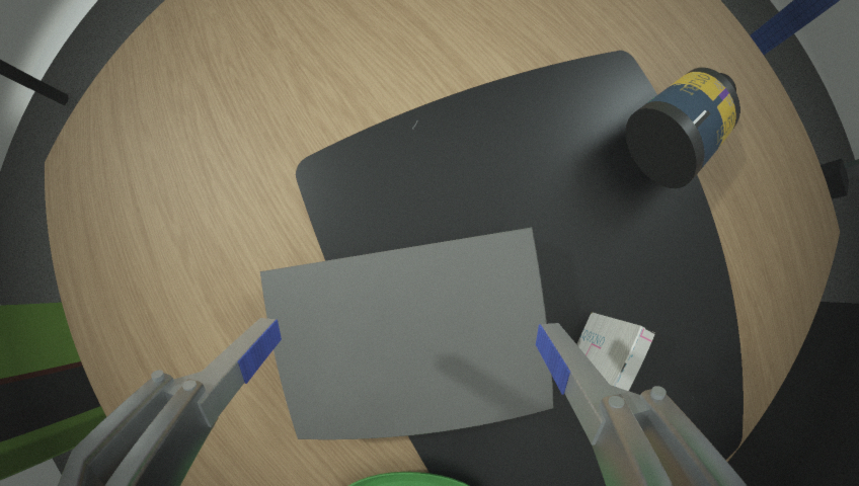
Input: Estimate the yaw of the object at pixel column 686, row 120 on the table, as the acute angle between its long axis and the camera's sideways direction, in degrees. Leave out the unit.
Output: 35
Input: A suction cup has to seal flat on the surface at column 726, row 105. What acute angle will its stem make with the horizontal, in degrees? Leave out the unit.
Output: 77
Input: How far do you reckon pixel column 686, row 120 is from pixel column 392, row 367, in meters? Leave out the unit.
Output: 0.25
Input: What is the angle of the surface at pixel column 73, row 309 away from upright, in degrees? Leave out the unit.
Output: 90
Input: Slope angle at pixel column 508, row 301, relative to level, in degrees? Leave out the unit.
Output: 0
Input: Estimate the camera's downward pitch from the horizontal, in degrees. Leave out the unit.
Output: 86
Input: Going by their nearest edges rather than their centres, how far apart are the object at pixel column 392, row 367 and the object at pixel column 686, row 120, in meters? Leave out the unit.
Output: 0.13
